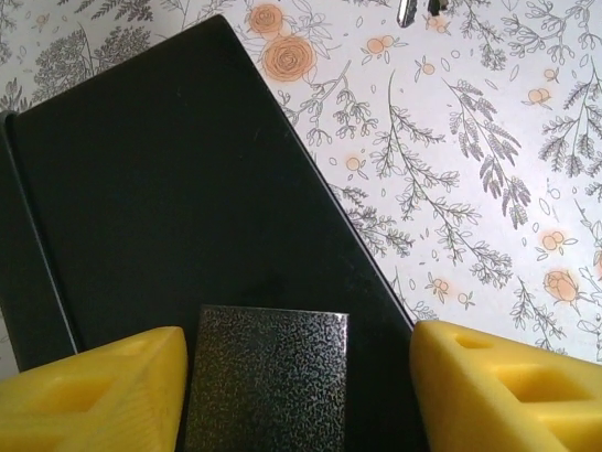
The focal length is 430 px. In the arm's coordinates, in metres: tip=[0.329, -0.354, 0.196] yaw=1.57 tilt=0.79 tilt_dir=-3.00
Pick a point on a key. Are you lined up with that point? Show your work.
Key: pixel (407, 8)
Going straight down, the gripper lands at: (303, 345)
Gap right in the image ≈ 0.031 m
Gap up in the image ≈ 0.085 m
Image right, in the arm's axes = (cos(yaw), sin(yaw)) = (cos(1.57), sin(1.57)) = (0.001, 1.000)
Image up, in the arm's axes = (-sin(yaw), cos(yaw)) = (-1.000, 0.001)
Move = gap right * image right + gap up * image up = 0.031 * (0.001, 1.000) + 0.085 * (-1.000, 0.001) = (-0.085, 0.031) m
New position = tip + move = (0.329, -0.354) + (-0.085, 0.031) = (0.244, -0.323) m
Distance to move = sqrt((-0.085)^2 + 0.031^2) = 0.090 m
Lined up (within 0.02 m)? 0.090 >= 0.02, so no
